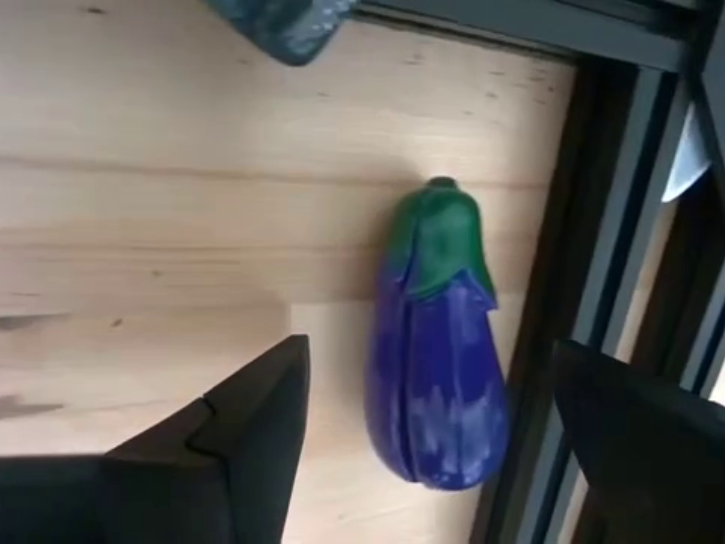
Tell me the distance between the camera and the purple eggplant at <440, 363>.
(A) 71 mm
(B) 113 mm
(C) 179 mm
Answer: (B) 113 mm
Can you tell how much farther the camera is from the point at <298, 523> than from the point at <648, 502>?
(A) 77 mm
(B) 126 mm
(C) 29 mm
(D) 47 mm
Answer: (A) 77 mm
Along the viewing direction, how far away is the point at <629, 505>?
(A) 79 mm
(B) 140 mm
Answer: (A) 79 mm
